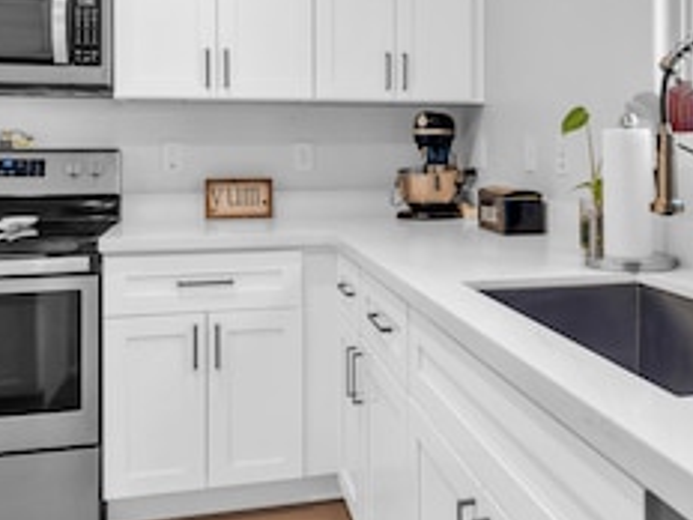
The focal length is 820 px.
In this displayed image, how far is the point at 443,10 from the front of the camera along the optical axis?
10.1 feet

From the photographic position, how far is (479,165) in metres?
3.24

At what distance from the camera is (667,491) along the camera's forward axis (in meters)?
0.71

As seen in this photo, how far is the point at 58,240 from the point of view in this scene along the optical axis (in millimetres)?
2625

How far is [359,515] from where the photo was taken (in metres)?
2.41

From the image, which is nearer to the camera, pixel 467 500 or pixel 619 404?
pixel 619 404

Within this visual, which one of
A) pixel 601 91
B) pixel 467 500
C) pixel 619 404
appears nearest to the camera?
pixel 619 404

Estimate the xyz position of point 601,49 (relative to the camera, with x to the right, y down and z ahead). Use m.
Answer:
(0.74, -0.61, 2.22)

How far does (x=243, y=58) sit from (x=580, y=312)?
70.4 inches

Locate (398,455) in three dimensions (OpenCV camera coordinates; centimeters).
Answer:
(13, 42, 187)

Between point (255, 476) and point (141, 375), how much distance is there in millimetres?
495

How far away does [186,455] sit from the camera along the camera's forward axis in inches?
107

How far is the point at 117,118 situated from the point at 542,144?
1.63 metres

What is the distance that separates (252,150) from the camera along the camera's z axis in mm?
3322

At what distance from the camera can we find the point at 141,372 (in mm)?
2679

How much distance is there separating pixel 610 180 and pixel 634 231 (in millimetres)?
124

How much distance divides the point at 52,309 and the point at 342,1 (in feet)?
4.82

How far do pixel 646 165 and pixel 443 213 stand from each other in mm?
1372

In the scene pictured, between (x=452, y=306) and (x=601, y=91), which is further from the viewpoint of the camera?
(x=601, y=91)

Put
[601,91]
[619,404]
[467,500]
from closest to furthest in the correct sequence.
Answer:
[619,404] < [467,500] < [601,91]

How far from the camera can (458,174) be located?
3.13 metres

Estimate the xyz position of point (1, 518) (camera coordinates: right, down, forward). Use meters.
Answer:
(-0.99, 0.74, 2.64)
